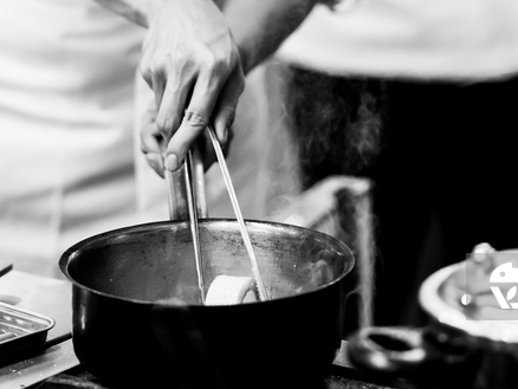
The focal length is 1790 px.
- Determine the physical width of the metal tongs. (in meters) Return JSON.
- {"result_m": 0.05}
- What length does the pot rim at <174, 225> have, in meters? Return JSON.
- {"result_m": 0.22}
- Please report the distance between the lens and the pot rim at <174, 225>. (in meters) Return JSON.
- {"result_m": 1.39}
